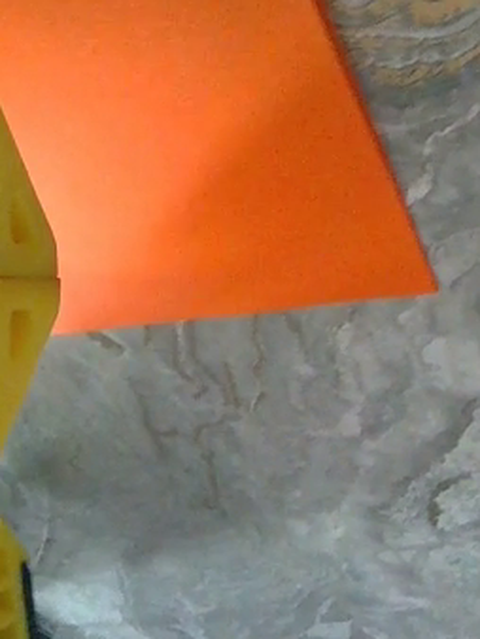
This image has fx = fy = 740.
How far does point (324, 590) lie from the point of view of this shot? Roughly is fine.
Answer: about 319 mm
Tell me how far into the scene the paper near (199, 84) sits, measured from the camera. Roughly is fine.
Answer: about 123 mm
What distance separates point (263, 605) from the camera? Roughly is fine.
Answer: about 354 mm
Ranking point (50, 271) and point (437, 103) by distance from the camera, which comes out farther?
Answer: point (437, 103)
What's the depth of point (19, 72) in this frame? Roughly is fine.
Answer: about 129 mm
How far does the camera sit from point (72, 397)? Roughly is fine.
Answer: about 228 mm
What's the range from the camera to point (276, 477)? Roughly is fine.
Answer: about 241 mm
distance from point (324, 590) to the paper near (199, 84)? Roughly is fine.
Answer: about 253 mm
